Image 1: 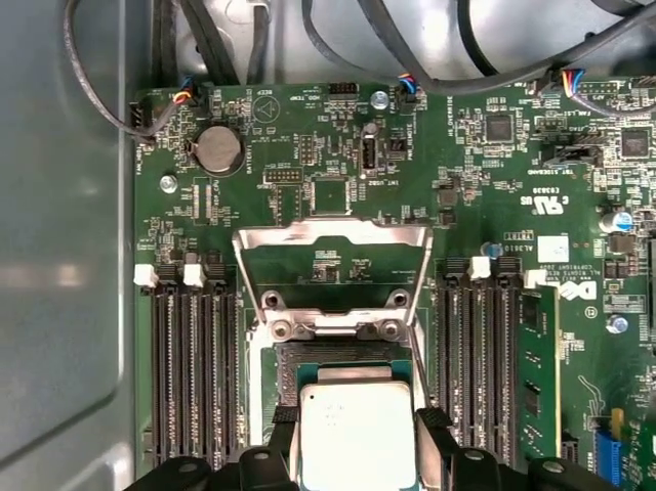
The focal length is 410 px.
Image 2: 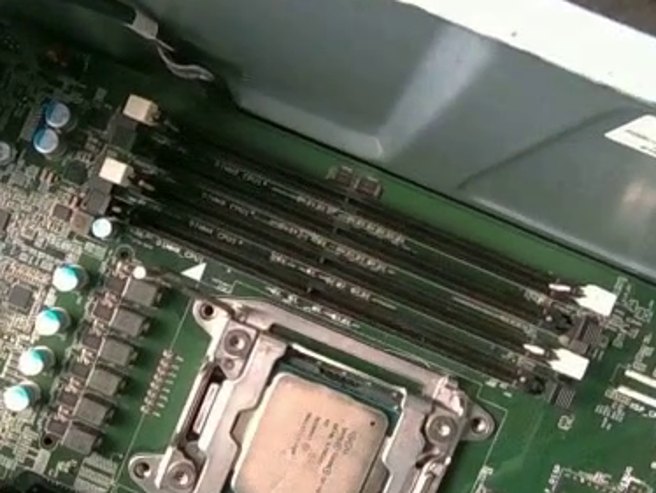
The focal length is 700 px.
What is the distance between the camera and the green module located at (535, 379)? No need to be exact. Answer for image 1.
roughly 15cm
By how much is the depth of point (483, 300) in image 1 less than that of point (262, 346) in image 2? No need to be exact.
4cm
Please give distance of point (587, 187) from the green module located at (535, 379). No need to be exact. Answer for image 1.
roughly 9cm
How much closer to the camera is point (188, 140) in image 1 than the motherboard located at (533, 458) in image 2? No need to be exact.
5cm
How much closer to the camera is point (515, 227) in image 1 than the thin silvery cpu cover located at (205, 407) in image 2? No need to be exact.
4cm
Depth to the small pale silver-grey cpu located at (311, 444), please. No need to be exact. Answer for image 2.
roughly 21cm
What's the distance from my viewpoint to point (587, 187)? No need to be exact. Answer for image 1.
roughly 17cm
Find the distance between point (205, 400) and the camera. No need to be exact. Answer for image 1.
roughly 18cm
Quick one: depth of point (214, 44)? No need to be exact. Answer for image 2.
roughly 18cm
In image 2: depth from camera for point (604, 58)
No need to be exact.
roughly 8cm
